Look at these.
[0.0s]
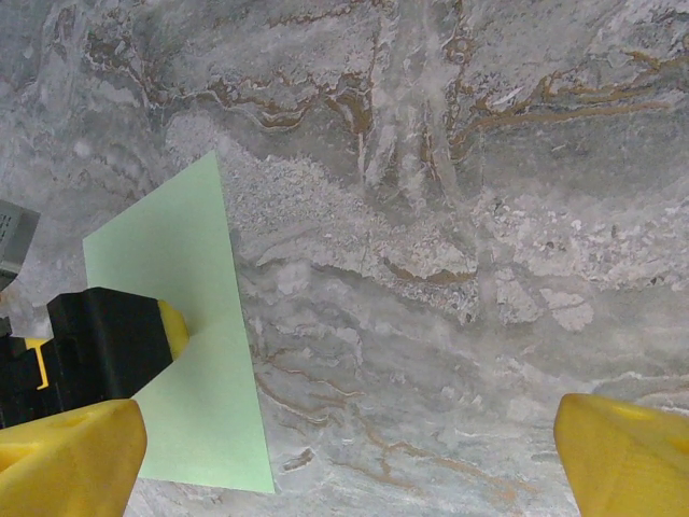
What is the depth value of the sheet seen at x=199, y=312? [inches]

around 10.2 in

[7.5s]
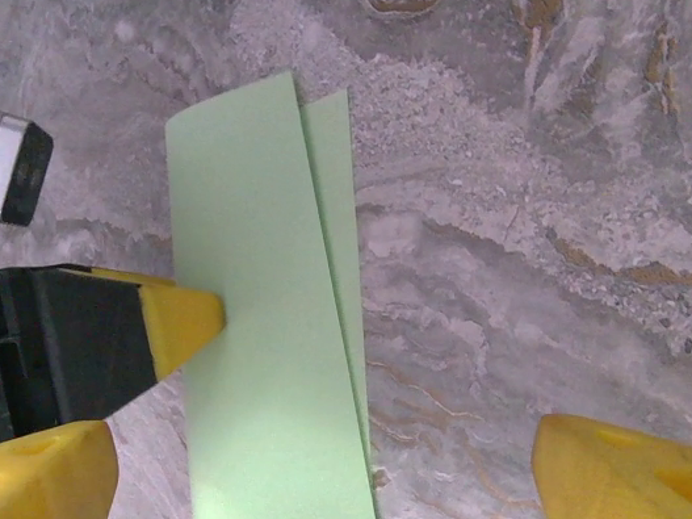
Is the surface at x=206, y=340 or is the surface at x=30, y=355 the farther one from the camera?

the surface at x=206, y=340

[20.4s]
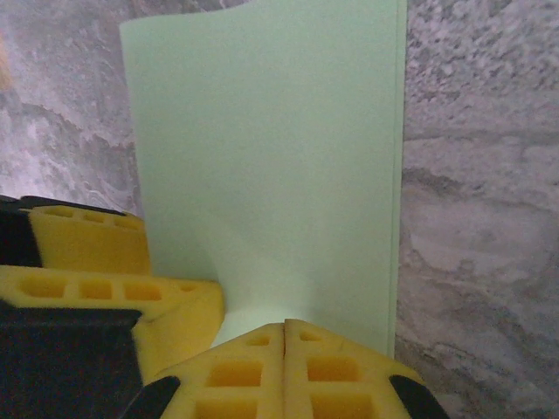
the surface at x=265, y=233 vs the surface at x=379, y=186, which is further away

the surface at x=265, y=233

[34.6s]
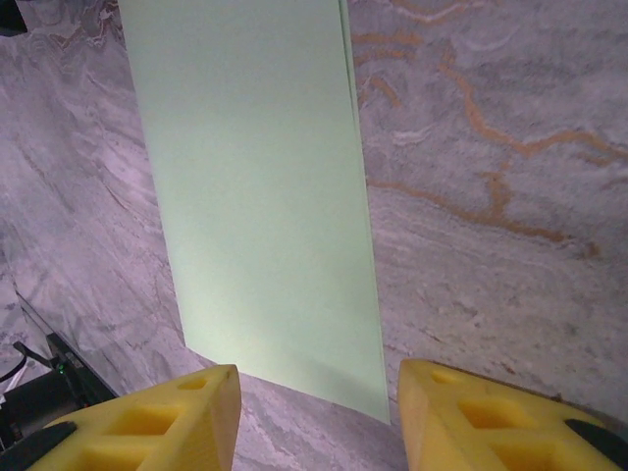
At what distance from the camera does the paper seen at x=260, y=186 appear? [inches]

around 4.6 in

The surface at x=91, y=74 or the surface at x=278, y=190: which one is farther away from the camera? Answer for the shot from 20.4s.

the surface at x=91, y=74

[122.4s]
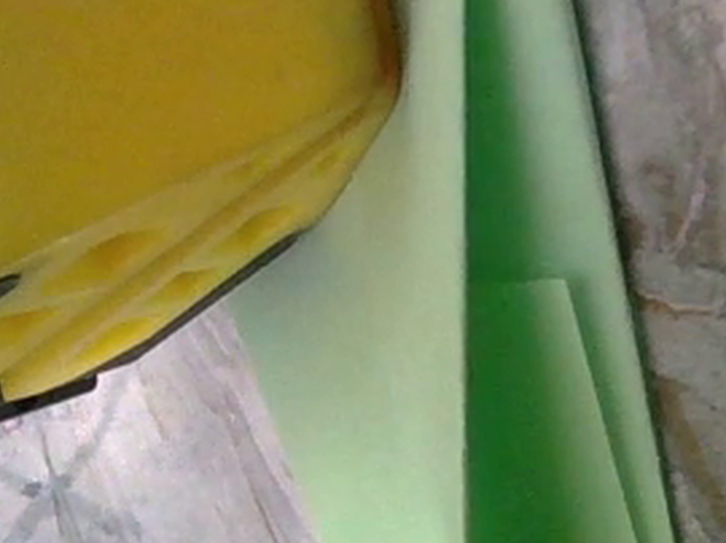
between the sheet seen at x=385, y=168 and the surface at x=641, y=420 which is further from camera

the sheet seen at x=385, y=168

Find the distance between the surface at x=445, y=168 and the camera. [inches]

around 3.6 in

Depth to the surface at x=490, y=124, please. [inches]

around 3.3 in

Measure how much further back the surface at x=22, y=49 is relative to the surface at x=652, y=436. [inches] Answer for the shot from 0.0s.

around 15.0 in

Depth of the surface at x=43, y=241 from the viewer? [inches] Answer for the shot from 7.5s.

around 18.7 in

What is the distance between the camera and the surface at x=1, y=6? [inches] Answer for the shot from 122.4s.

around 3.2 in

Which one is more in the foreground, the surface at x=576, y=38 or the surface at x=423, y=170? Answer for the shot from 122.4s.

the surface at x=576, y=38

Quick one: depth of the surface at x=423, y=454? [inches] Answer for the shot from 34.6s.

around 3.0 in

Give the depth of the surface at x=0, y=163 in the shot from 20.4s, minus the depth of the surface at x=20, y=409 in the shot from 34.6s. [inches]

4.5 in

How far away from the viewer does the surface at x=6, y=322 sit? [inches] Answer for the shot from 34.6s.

around 24.3 in

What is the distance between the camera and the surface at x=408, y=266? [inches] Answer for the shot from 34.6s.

around 3.5 in

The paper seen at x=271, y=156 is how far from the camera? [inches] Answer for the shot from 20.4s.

around 3.7 in

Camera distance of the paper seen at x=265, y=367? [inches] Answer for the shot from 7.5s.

around 9.2 in

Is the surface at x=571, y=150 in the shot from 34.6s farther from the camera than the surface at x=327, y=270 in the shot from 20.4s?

no

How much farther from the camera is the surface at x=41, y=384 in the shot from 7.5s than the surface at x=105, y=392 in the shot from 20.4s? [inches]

3.6 in

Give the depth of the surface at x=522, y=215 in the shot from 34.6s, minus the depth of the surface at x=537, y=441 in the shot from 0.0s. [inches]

-2.9 in

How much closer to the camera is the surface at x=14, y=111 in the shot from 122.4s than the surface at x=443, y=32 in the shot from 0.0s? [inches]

3.2 in

